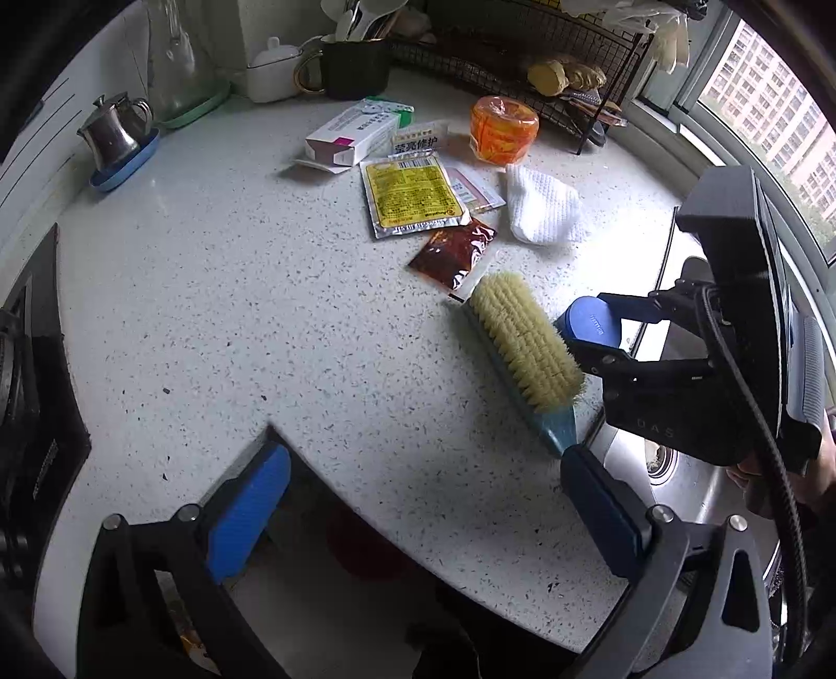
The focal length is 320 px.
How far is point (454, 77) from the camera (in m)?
0.322
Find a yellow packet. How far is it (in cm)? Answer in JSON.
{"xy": [410, 196], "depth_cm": 22.8}
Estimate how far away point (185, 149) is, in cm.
25.7
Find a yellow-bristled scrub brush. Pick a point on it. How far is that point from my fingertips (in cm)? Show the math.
Where the fingertips would meet: at (420, 435), depth ~ 13.1 cm
Yellow-bristled scrub brush: at (535, 364), depth ~ 16.5 cm
Ahead = object depth - fingertip depth = 16.5 - 13.1 = 3.4 cm
Right of the fingertips ~ 6.2 cm
Down from the fingertips ~ -2.8 cm
Straight-line distance = sqrt(ahead**2 + right**2 + down**2) = sqrt(3.4**2 + 6.2**2 + (-2.8)**2) = 7.6 cm
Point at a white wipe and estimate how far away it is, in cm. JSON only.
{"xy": [544, 208], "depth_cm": 23.7}
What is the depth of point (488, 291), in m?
0.183
